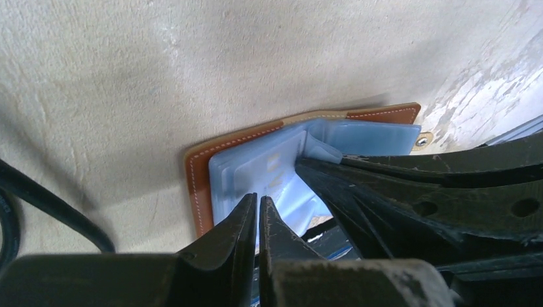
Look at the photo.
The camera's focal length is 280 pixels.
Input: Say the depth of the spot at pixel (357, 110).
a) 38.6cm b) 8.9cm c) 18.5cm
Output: c
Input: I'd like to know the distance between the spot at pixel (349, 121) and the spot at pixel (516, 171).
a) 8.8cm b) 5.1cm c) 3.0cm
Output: a
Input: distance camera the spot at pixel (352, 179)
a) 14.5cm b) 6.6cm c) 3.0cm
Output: a
